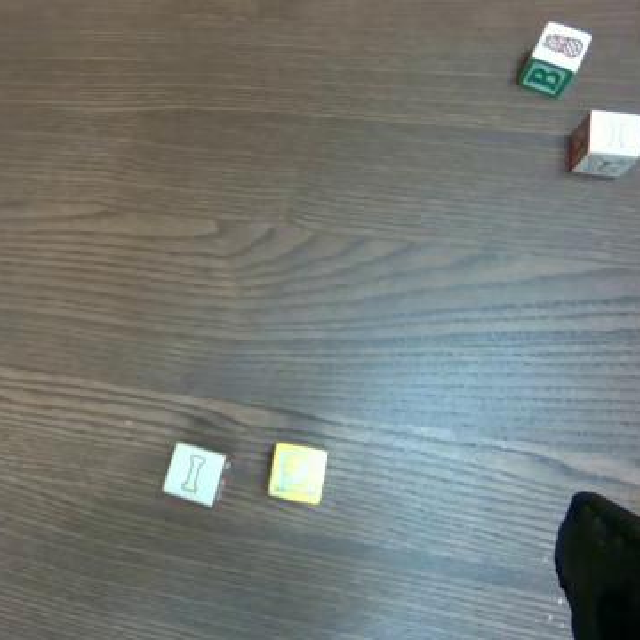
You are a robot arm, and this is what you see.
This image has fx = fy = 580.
Q1. Would a block dropped immediately to the image-right of the green-edged end cube at <544, 79> crowd the space between the green-edged end cube at <544, 79> and the yellow-faced cube at <299, 461>?
A1. no

Q2. If this image had been mistakenly mirrored left-to-right, on which side of the yellow-faced cube at <299, 461> would the plain pale cube at <608, 134> appear, right or left?
A2. left

Q3. If the gripper shifted slightly right, as seen from its camera, would its distance to the plain pale cube at <608, 134> become smaller or larger?
A3. smaller

Q4. Suppose the planner mirrors the frame horizontally. Which side, right or left, holds the green-edged end cube at <544, 79>?
A4. left

